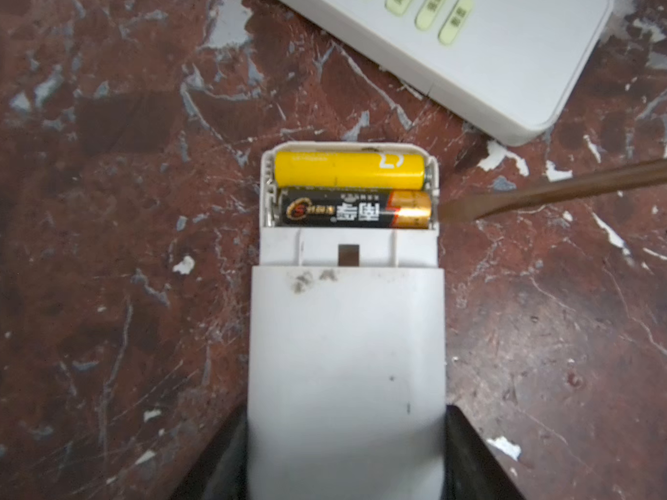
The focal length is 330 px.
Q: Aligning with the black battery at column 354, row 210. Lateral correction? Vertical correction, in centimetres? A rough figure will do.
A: right: 0 centimeters, up: 5 centimeters
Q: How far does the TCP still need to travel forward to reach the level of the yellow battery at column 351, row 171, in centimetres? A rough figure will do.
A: 3 centimeters
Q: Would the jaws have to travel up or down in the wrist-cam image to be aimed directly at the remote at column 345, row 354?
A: up
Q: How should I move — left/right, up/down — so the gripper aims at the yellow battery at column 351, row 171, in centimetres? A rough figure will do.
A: right: 0 centimeters, up: 6 centimeters
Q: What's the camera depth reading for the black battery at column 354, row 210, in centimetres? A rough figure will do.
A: 9 centimeters
